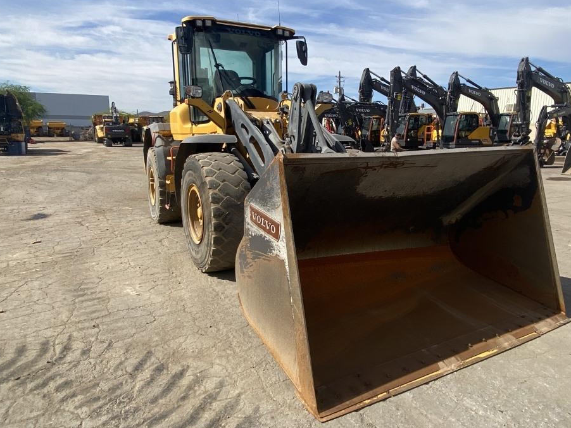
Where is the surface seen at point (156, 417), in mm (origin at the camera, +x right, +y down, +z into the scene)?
(-686, 1078, 2229)

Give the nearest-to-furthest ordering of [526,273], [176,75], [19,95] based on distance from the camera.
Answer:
[526,273] → [176,75] → [19,95]

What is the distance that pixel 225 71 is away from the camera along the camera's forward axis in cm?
529

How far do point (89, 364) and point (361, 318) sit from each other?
74.2 inches

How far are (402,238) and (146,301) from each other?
2398 millimetres

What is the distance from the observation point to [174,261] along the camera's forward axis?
472 centimetres

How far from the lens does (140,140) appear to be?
35634 millimetres

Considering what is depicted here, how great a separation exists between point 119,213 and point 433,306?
18.7 feet

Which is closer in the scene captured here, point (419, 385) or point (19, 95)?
point (419, 385)

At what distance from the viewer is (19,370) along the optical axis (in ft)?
8.70

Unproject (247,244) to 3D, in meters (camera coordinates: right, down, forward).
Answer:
(-0.27, 0.22, 2.97)

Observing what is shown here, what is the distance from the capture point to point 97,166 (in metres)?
15.6

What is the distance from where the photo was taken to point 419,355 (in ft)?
8.92

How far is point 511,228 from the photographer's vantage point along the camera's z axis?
3572 millimetres

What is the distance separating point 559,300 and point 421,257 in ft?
3.71

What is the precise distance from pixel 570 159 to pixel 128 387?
14.2m

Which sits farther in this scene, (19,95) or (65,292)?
(19,95)

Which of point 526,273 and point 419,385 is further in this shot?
point 526,273

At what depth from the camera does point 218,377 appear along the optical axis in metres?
2.58

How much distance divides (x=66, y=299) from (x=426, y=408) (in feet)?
10.1

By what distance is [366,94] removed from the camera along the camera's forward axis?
2036 centimetres

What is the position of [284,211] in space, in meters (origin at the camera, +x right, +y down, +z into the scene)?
(-0.01, -0.02, 2.41)

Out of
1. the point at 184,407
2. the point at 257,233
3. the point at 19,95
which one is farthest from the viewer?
the point at 19,95
